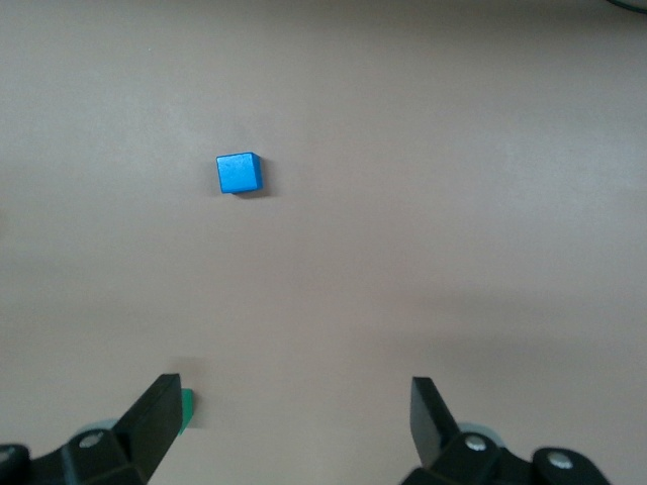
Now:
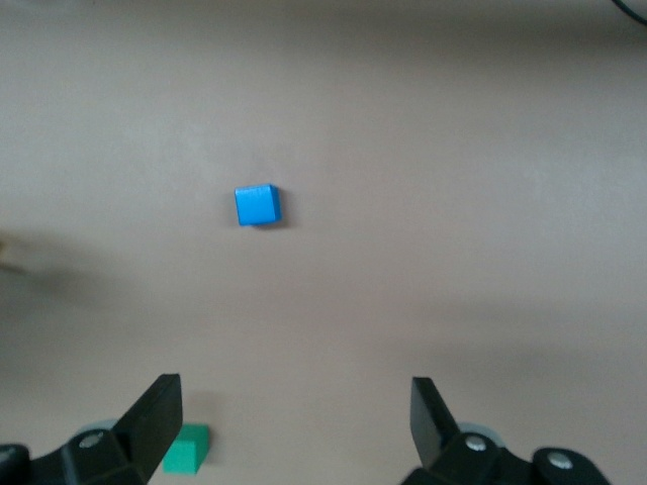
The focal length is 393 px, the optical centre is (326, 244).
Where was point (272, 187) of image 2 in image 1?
[254, 156]
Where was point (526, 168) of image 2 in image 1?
[499, 140]
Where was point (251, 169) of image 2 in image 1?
[233, 138]
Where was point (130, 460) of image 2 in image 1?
on the gripper
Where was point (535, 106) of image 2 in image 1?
[508, 80]
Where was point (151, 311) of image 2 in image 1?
[133, 279]
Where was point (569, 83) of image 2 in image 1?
[541, 58]
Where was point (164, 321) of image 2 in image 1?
[147, 289]
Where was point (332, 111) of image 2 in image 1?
[313, 81]
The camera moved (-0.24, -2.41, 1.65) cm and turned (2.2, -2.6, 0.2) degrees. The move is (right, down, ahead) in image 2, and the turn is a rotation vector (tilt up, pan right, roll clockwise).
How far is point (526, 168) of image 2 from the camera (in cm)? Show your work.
Match in image 1: (499, 140)
Lens distortion: small
Corrected for the turn = (499, 140) rotated by (-2.2, 2.6, -0.2) degrees = (519, 153)
Parallax in y = 153 - 168 = -15 px
Pixels from centre = 153 - 244 = -91 px
Depth = (focal length × move down - pixels from centre × move ahead) / parallax = (393 × (-2.41) - (-91) × 1.65) / (-15) = (-947.13 - (-150.15)) / (-15) = -796.98 / (-15) = 53.1 cm
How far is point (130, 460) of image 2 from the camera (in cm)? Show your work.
Match in image 1: it moves with the camera, so can't triangulate
Estimated depth ≈ 11.3 cm
